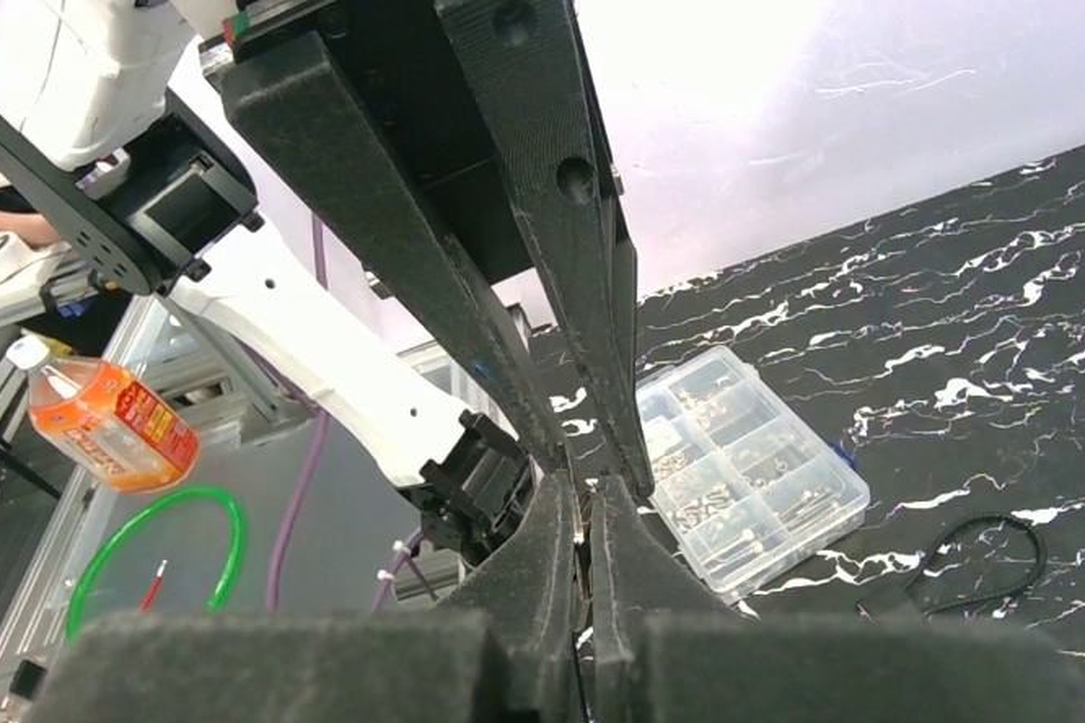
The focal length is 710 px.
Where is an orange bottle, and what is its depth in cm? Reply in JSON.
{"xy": [100, 427], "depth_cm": 70.6}
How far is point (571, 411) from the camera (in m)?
0.695
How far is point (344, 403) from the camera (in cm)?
45.8
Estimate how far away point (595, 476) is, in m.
0.629
